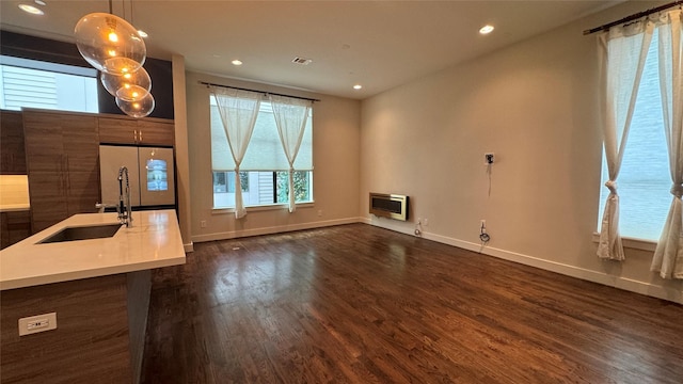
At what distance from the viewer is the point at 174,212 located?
9.12 ft

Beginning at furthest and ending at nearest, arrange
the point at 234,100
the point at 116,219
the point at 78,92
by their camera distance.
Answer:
1. the point at 234,100
2. the point at 78,92
3. the point at 116,219

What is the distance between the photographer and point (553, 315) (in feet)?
8.00

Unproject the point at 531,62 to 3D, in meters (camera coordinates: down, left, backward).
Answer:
(-1.69, -2.48, -3.62)

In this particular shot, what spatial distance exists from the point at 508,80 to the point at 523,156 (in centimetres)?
109

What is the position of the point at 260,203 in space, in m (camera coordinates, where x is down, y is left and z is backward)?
(0.23, 1.65, -5.69)

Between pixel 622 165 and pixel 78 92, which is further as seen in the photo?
pixel 78 92

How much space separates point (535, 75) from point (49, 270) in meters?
4.80

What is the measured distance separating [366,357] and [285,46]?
12.5 feet

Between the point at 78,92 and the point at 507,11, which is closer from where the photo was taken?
the point at 507,11

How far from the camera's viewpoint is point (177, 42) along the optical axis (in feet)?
12.1

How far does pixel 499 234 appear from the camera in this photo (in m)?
4.07

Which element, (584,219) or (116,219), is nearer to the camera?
(116,219)

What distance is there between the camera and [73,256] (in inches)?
52.9

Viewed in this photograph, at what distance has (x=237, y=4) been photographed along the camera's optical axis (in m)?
2.87

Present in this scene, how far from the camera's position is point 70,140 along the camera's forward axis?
3602mm

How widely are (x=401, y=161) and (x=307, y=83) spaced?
8.00 ft

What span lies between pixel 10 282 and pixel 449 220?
4.87 meters

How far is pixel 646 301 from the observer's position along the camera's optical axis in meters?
2.68

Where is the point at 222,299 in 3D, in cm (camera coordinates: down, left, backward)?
(107, 119, -277)

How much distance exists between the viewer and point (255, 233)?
555 centimetres

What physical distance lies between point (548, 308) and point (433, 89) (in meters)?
3.77

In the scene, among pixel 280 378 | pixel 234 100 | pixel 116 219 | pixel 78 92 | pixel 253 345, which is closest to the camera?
pixel 280 378
